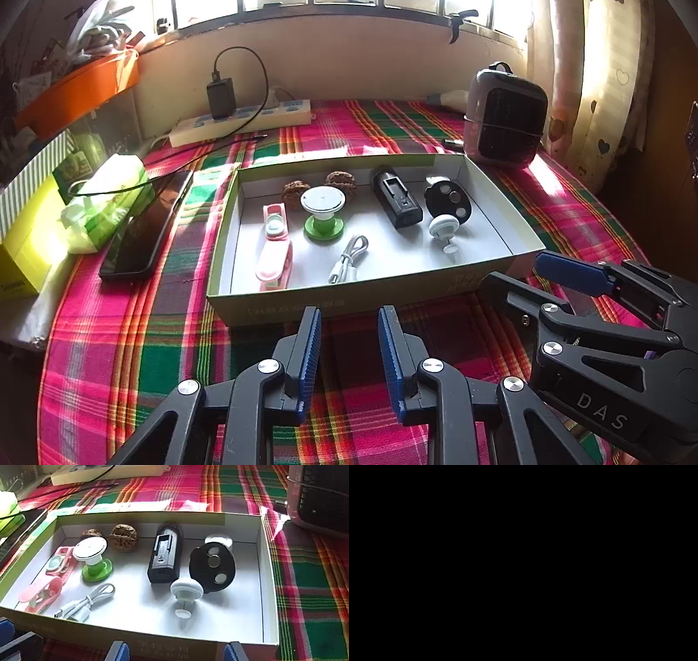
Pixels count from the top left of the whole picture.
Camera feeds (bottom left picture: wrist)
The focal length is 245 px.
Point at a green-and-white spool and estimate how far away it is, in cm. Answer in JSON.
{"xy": [95, 560], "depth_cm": 22.0}
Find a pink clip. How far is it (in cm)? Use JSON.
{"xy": [41, 593], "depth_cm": 20.2}
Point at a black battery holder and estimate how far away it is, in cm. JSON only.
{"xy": [164, 554], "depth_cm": 21.8}
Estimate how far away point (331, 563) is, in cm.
22.1
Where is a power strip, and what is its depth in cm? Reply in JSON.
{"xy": [116, 472], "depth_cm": 41.7}
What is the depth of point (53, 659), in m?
0.175
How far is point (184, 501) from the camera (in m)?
0.327
